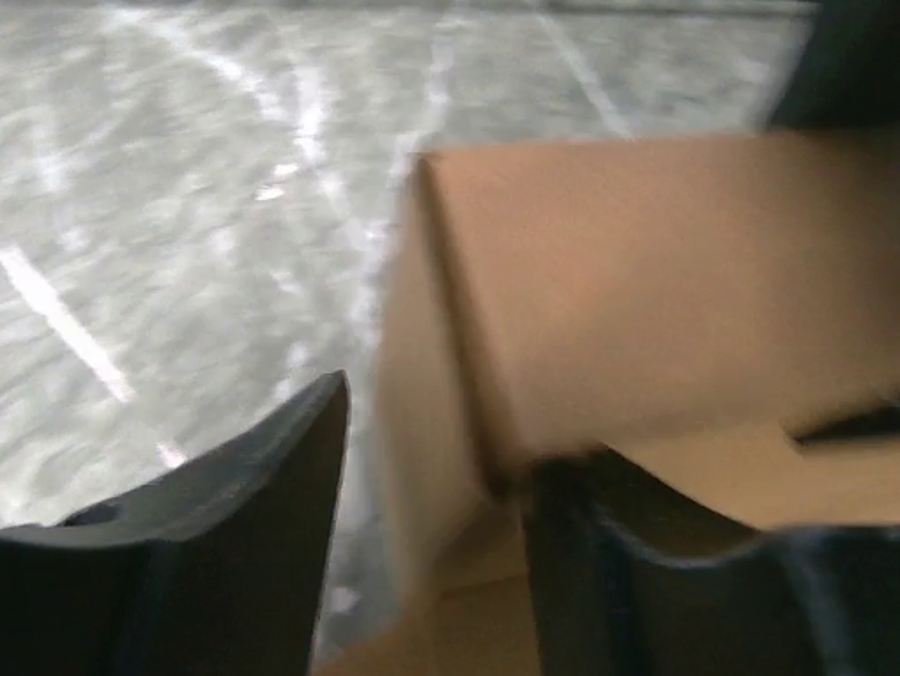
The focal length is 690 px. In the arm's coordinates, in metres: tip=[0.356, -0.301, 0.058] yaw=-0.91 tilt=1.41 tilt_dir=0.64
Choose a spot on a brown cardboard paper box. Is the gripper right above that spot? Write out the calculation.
Brown cardboard paper box: pixel (674, 303)
Going straight down, the gripper lands at: (429, 394)
Error right in the picture ≈ 0.026 m
Error up in the picture ≈ -0.012 m (measured parallel to the ground, though from here the point appears above the landing spot)
Picture right, in the arm's axes = (cos(yaw), sin(yaw)) = (cos(-0.91), sin(-0.91)) = (0.614, -0.790)
Picture up, in the arm's axes = (-sin(yaw), cos(yaw)) = (0.790, 0.614)
Move = error right × picture right + error up × picture up = 0.026 × (0.614, -0.790) + (-0.012) × (0.790, 0.614) = (0.006, -0.028) m
New position = tip + move = (0.356, -0.301) + (0.006, -0.028) = (0.362, -0.329) m
Length of the move = √(0.006² + (-0.028)²) = 0.029 m
Lined up (within 0.02 m)? 0.029 ≥ 0.02, so no
